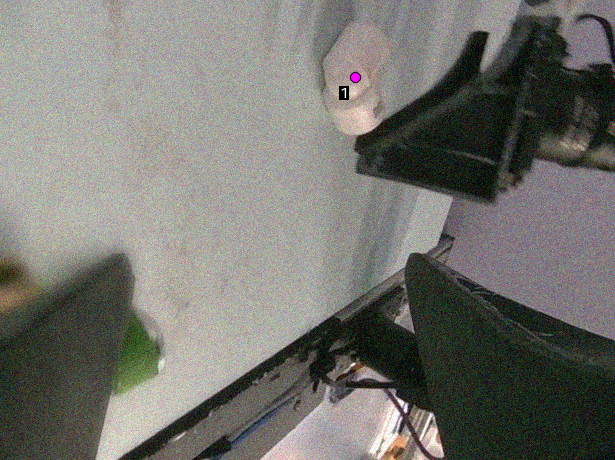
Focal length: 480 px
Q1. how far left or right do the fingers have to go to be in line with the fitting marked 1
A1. My estimate is 5.6 centimetres right.

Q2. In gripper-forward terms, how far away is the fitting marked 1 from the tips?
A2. About 17.9 centimetres.

